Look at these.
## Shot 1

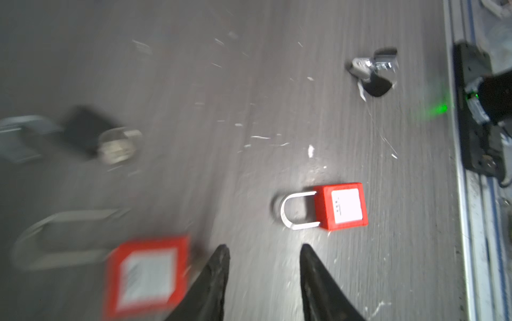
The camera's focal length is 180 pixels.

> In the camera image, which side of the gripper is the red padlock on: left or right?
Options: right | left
right
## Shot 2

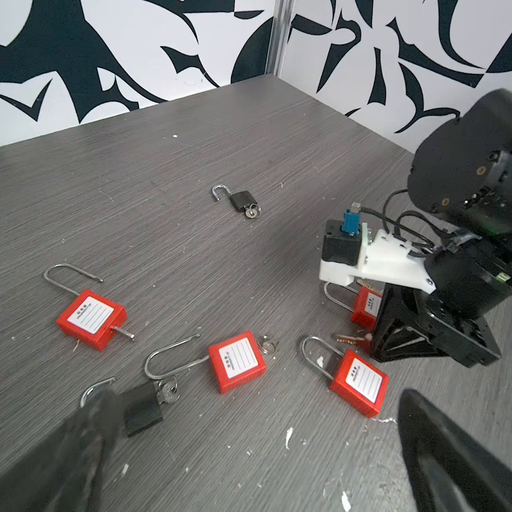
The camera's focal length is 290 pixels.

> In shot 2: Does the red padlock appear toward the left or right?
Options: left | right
left
